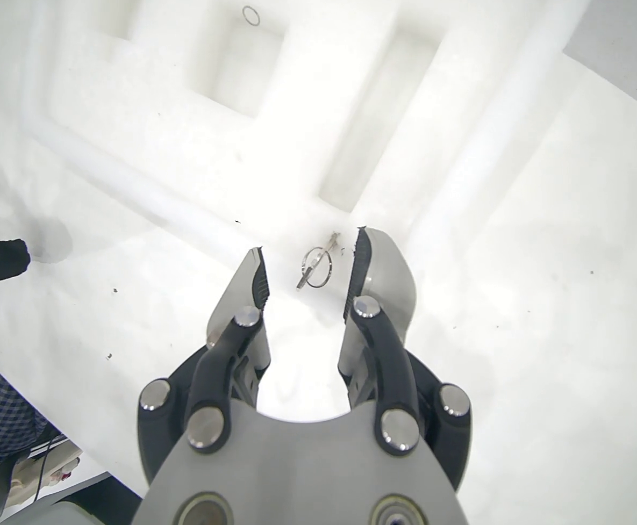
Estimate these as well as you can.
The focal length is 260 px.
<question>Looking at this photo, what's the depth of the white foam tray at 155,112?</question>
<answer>5.9 inches</answer>
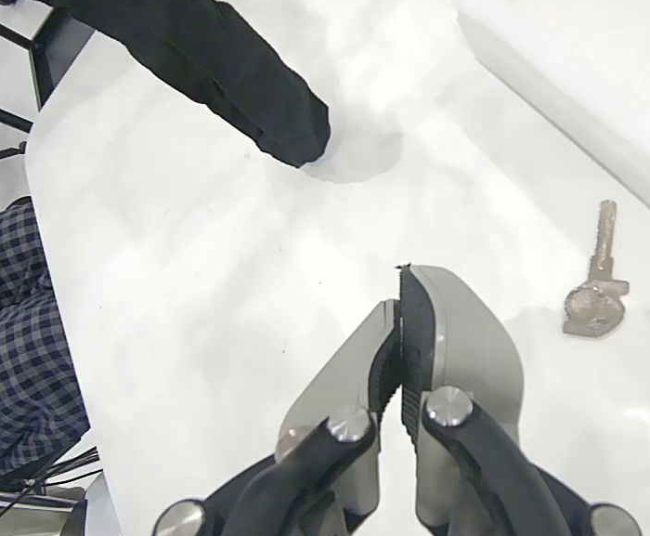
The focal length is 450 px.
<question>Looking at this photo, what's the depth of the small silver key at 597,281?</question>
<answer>7.2 inches</answer>
